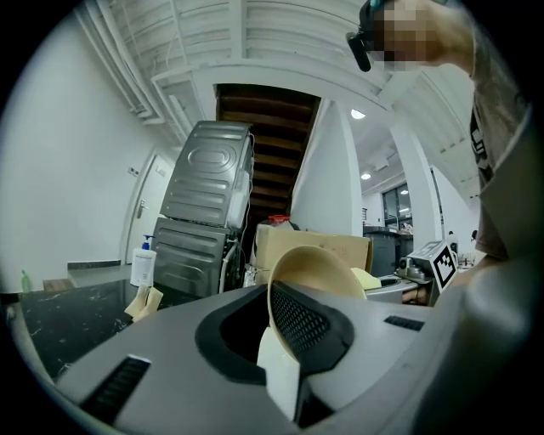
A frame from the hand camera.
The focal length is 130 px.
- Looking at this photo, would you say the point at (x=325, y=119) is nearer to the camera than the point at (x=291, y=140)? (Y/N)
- Y
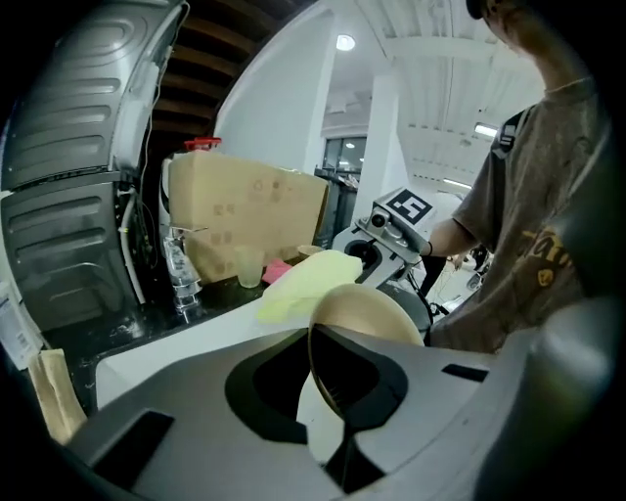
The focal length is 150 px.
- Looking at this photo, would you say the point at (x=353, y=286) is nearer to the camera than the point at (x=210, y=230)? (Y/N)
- Y
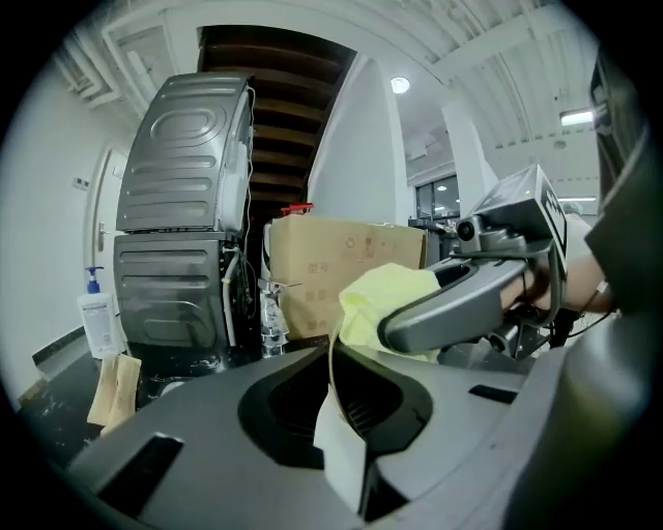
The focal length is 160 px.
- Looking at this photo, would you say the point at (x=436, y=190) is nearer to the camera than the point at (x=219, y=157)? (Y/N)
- N
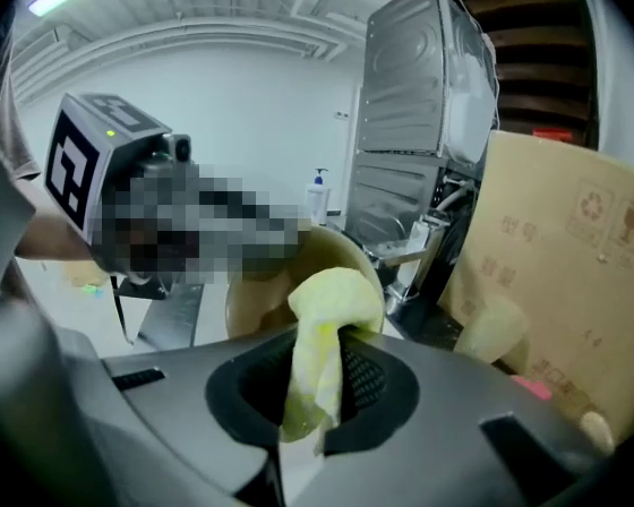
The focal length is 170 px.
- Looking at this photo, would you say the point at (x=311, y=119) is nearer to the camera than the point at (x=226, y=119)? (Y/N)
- N
